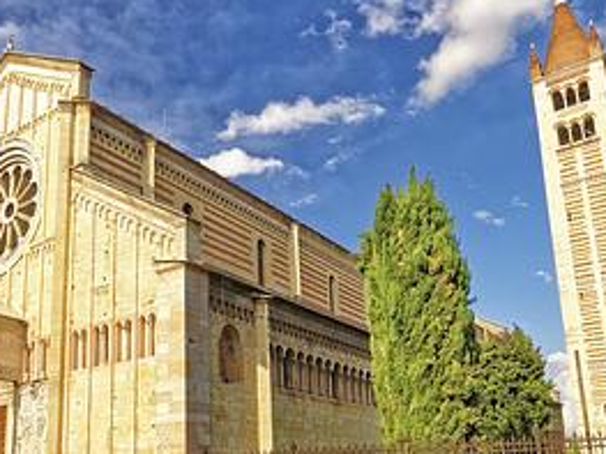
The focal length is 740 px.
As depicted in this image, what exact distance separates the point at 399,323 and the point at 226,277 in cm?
530

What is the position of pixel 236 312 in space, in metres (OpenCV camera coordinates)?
(-2.03, 2.55, 21.73)

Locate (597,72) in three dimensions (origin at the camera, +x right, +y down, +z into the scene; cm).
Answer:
(1554, -816, 4166)

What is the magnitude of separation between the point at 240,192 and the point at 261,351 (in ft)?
31.0

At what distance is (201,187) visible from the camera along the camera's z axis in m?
28.1

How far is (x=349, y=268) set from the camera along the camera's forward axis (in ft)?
122

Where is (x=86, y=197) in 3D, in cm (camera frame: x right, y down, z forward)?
(-676, -93, 2241)

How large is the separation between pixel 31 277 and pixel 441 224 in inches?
506

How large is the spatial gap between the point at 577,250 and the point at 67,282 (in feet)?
84.3

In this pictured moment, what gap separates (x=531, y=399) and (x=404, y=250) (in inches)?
543

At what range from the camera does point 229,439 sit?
20.3 metres

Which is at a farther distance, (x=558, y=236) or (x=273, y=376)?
(x=558, y=236)

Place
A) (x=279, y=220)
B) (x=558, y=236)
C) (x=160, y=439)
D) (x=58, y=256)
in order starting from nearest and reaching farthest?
(x=160, y=439) < (x=58, y=256) < (x=279, y=220) < (x=558, y=236)

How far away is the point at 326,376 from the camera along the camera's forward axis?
25599 mm

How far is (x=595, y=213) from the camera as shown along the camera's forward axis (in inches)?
1492

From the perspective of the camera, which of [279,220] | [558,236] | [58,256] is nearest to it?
[58,256]

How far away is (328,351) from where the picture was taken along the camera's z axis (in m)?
26.0

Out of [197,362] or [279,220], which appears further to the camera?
[279,220]

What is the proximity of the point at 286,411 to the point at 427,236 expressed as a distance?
7.54 m

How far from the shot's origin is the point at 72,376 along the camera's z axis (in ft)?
68.4

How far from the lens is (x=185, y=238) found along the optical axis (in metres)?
19.8

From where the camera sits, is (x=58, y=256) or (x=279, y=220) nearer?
(x=58, y=256)

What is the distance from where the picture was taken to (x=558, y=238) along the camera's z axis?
38.3m
